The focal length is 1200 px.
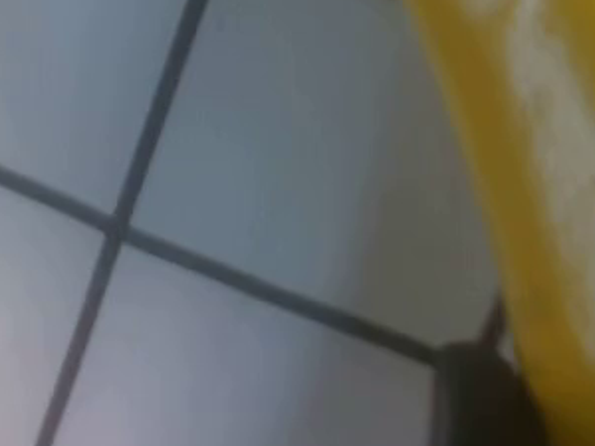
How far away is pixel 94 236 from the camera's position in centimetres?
15.6

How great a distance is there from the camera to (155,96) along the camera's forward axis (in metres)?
0.149

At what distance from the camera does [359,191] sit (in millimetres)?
146

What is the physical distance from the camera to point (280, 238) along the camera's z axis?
0.149 meters

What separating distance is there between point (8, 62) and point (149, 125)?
0.020 meters

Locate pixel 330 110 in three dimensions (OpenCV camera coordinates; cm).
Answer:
(0.4, -1.4, 14.4)

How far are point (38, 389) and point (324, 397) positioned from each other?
0.039 metres

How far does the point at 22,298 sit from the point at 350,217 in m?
0.046

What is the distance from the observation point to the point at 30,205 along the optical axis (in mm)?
157

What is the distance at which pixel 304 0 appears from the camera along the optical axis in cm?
14.1

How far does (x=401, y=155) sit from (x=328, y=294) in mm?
20

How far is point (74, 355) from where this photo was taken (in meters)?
0.158

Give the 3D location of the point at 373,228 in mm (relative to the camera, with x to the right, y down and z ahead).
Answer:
(9, 1, 147)

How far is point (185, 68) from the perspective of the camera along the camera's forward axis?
14.7 cm

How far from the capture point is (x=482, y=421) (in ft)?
0.322

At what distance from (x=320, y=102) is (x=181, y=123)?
0.018 metres

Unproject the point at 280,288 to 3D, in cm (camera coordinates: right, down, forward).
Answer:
(-0.2, 0.8, 15.1)

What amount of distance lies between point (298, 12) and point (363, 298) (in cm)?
3.6
